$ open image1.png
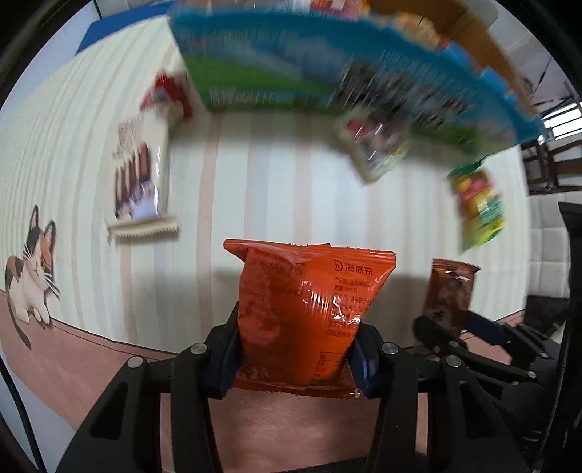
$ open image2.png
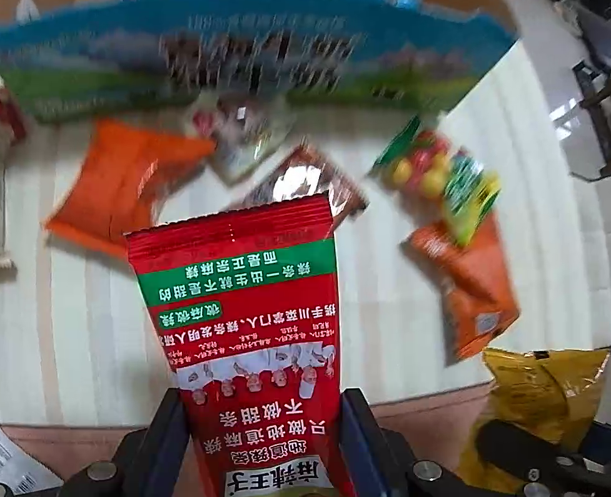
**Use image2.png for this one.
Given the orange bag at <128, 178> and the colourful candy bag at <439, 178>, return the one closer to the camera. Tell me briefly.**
The orange bag is the nearer one.

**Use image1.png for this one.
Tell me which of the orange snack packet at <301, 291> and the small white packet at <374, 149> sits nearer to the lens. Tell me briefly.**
The orange snack packet.

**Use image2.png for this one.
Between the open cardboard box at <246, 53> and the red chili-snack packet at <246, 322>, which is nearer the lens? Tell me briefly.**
The red chili-snack packet is closest.

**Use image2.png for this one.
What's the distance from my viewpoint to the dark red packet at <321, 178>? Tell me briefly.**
Roughly 0.270 meters.

